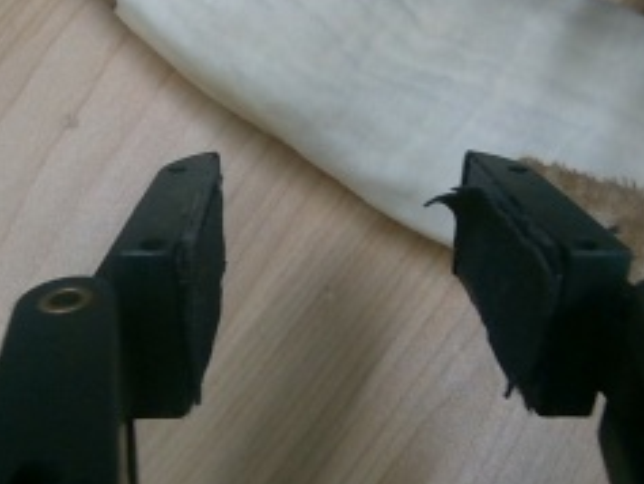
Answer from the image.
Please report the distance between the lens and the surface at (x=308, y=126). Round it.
Roughly 5 in.
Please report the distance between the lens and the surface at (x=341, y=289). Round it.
Roughly 5 in.
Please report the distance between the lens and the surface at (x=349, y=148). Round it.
Roughly 5 in.
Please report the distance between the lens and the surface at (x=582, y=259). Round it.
Roughly 3 in.
